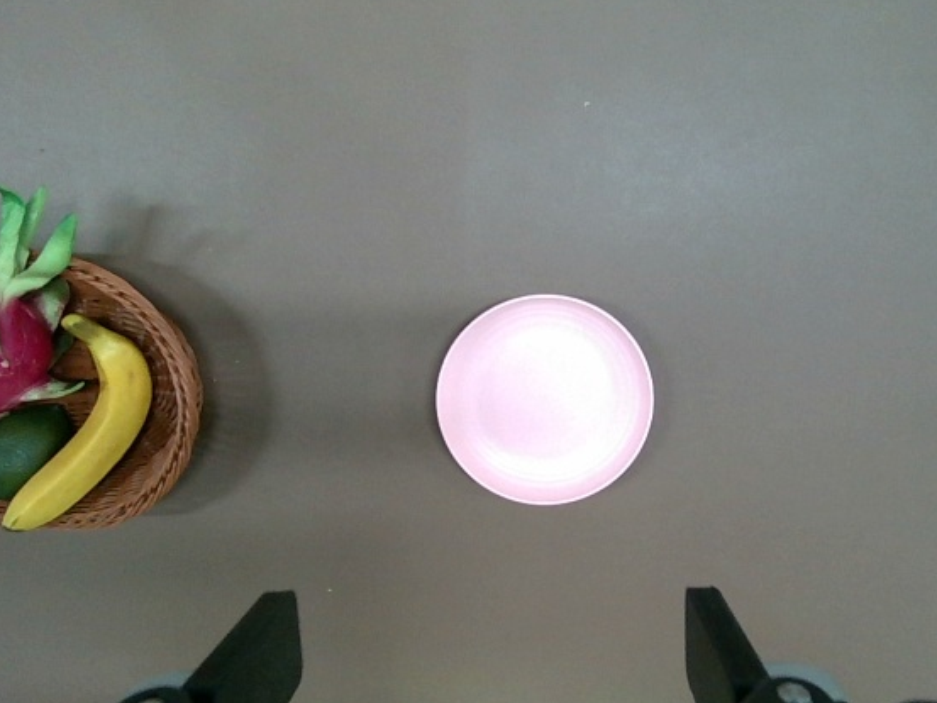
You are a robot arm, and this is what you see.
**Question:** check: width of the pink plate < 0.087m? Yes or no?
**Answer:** no

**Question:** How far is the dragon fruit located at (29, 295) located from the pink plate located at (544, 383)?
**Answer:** Around 0.431m.

